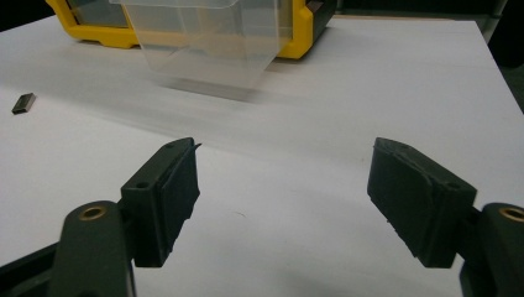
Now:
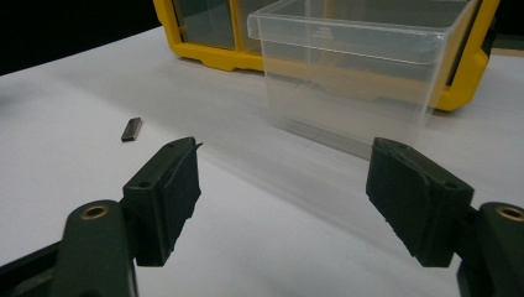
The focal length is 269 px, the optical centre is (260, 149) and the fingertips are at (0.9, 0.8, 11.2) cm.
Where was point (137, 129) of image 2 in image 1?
[29, 102]
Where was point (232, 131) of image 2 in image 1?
[124, 94]
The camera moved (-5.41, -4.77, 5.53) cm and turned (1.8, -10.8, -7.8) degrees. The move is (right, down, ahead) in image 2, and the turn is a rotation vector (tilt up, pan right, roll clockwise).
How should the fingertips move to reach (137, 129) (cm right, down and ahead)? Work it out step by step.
Same point in image 1: (29, 102)
Lens distortion: small
With the camera's turn undone = (29, 102) rotated by (-1.8, 10.8, 7.8) degrees = (113, 92)
Disparity in y = 92 - 129 = -37 px
Pixels from centre = 92 - 149 = -57 px
Depth = (focal length * move down - pixels from centre * move ahead) / disparity = (269 * (-4.77) - (-57) * 5.53) / (-37) = (-1283.13 - (-315.21)) / (-37) = -967.92 / (-37) = 26.2 cm
Right of the camera = (x - centre x) * depth / focal length = (137 - 260) * 26.2 / 269 = -12.0 cm
Down from the camera = (y - centre y) * depth / focal length = (129 - 149) * 26.2 / 269 = -1.9 cm
From the fingertips = (right, down, depth) - fingertips = (-12.0, -1.9, 26.2) - (0.9, 0.8, 11.2) = (-12.9, -2.7, 15.0) cm
Is that point where the fingertips would close? no
